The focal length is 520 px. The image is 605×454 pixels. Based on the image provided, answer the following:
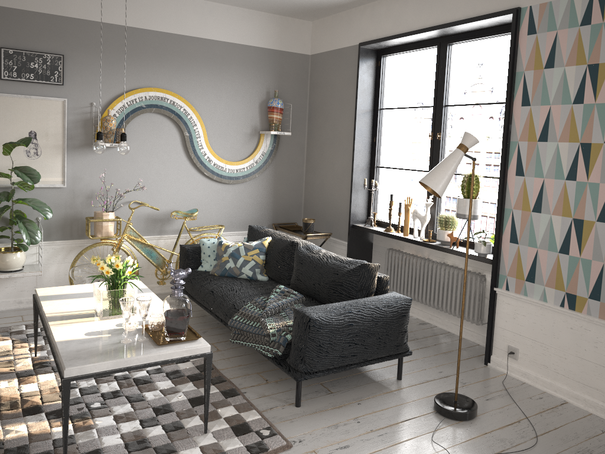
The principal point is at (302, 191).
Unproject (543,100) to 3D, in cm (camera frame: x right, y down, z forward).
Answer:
(164, -62, 357)

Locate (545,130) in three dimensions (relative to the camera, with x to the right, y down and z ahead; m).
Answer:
(1.65, -0.41, 3.56)

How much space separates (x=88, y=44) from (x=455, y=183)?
41.9m

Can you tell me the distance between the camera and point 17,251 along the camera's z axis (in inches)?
173

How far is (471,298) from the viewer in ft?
14.1

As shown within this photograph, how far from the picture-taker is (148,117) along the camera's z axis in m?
5.15

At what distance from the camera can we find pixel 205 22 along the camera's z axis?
5357mm

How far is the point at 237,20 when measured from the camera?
5.53m

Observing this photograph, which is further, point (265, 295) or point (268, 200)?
point (268, 200)

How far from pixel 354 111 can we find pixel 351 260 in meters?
2.06

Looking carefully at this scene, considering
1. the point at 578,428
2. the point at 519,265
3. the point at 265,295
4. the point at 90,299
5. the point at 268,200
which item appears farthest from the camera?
the point at 268,200

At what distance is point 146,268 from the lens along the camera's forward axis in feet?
17.3

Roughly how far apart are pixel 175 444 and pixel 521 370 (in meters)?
2.43

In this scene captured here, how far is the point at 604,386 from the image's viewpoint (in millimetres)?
3227

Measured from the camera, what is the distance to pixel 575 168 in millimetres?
3381

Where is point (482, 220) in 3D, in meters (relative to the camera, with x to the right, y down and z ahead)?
(14.37, 2.30, 41.62)

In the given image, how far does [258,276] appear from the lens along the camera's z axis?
4.46m

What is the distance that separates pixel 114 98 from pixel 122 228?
1255 millimetres

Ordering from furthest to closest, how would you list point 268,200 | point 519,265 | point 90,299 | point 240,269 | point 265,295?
point 268,200 > point 240,269 > point 265,295 > point 519,265 > point 90,299

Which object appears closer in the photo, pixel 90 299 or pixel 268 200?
pixel 90 299

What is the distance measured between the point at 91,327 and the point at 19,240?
214 cm

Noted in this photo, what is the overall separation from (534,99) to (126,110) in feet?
11.7

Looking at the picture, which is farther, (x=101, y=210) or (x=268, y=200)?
(x=268, y=200)
